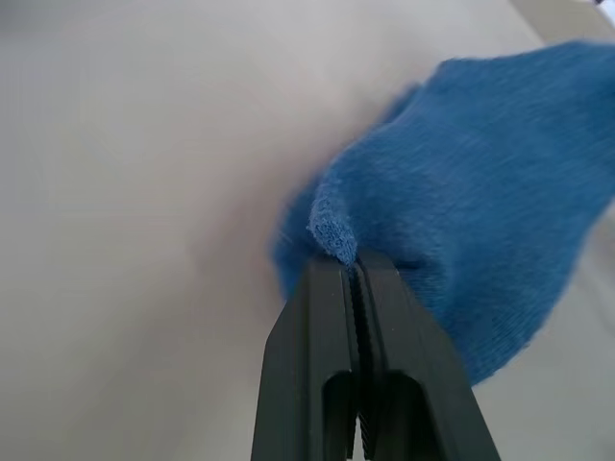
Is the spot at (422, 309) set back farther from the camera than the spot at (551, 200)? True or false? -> false
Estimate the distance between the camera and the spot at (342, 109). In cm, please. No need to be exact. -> 17
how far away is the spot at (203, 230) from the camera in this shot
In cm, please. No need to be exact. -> 12
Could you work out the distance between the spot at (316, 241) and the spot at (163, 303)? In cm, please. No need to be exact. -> 5
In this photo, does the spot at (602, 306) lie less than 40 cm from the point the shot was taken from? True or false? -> true
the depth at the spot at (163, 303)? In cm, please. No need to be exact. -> 10
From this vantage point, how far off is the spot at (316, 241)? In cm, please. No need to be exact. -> 10
